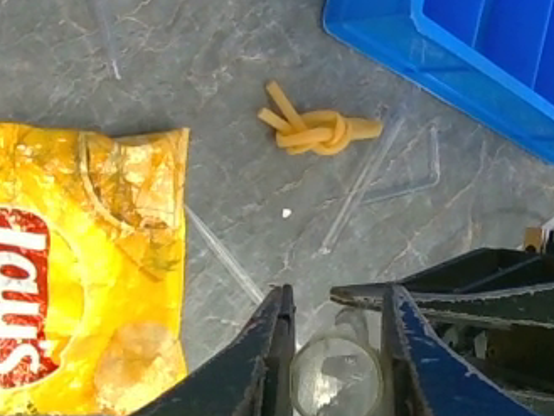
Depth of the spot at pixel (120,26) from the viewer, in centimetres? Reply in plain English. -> Looking through the camera, the spot at pixel (120,26) is about 35.3 cm away.
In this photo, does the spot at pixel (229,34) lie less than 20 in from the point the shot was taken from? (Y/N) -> Y
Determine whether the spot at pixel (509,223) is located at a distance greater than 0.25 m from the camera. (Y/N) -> Y
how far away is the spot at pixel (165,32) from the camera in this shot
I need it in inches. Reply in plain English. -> The camera is separated from the spot at pixel (165,32) by 14.5 in.
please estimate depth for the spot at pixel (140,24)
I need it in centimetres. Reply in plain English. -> The range from the camera to the spot at pixel (140,24) is 36.0 cm.
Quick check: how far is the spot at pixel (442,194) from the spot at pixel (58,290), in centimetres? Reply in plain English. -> The vector from the spot at pixel (442,194) to the spot at pixel (58,290) has a length of 31.8 cm.
